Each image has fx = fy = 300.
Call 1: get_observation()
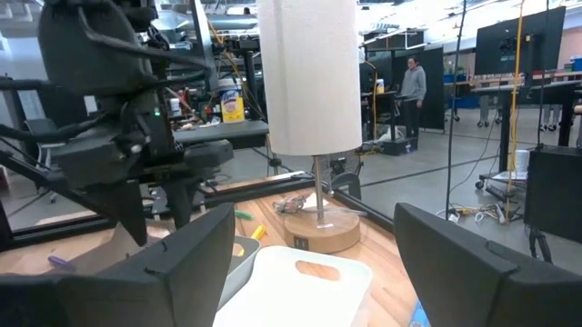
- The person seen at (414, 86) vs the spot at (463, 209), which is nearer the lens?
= spot at (463, 209)
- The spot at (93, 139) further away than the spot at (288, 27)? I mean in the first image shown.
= No
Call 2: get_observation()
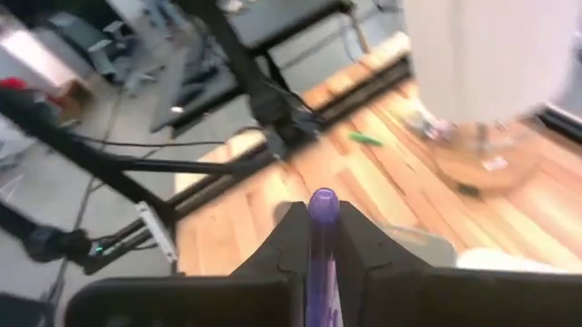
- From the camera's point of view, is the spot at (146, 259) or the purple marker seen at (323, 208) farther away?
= spot at (146, 259)
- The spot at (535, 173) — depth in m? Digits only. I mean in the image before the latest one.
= 2.05
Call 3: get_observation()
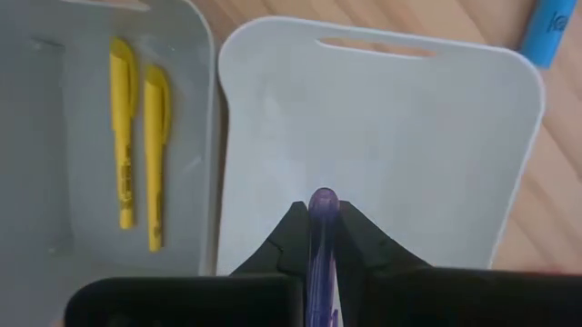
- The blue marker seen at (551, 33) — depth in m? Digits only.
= 0.18
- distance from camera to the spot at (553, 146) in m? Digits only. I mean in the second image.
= 0.45
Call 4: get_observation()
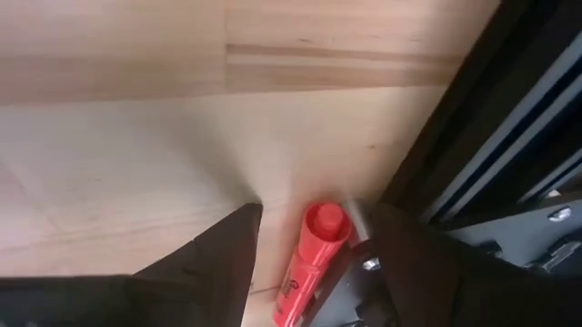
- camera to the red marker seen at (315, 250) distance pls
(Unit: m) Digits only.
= 0.12
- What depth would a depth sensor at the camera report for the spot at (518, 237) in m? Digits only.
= 0.15
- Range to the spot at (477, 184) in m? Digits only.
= 0.11
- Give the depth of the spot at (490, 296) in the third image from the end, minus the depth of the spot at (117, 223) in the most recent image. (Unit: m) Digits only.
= -0.06
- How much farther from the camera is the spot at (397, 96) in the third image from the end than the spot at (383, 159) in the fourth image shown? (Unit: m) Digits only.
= 0.56
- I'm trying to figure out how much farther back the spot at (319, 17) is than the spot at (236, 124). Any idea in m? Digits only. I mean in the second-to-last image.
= 0.04
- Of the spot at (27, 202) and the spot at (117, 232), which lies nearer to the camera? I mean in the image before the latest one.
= spot at (27, 202)
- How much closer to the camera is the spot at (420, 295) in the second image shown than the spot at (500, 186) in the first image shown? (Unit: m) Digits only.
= 2.85
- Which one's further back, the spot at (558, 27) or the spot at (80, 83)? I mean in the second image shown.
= spot at (80, 83)
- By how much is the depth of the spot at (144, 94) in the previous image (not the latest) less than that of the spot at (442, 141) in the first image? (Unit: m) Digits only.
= 4.93
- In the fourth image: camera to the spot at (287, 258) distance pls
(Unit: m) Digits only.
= 0.15
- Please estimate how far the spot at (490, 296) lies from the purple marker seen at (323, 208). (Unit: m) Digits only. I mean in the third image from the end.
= 0.06
